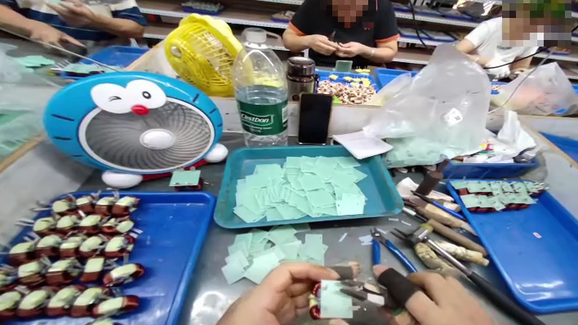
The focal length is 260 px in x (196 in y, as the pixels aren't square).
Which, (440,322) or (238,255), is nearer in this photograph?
(440,322)

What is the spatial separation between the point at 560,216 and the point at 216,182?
76.7cm

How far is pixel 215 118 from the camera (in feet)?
1.719

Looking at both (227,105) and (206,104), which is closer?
(206,104)

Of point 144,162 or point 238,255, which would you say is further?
point 144,162

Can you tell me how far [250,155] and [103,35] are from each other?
3.536ft

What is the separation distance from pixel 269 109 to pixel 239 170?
0.599 feet

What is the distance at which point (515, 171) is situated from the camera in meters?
0.552

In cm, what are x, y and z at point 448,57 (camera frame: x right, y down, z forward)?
(29.5, -25.9, 44.0)

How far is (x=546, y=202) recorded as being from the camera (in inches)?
19.52

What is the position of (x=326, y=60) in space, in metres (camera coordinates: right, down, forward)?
(0.244, -0.861, 1.645)

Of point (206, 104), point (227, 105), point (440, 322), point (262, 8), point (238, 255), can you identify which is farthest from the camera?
point (262, 8)

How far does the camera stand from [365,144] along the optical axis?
58.6cm

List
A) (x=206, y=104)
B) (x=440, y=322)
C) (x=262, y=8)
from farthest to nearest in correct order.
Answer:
(x=262, y=8)
(x=206, y=104)
(x=440, y=322)

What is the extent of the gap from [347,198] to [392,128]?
0.208 m

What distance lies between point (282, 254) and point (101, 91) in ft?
1.327

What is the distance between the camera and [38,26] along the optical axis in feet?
3.297

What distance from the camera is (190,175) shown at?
52.6cm

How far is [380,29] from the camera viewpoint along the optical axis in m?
1.124

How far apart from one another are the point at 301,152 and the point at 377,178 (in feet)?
0.642

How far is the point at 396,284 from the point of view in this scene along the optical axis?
0.748ft

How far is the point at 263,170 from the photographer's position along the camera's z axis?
572 millimetres

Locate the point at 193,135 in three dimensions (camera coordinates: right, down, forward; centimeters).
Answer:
(-16.7, -6.4, 51.1)
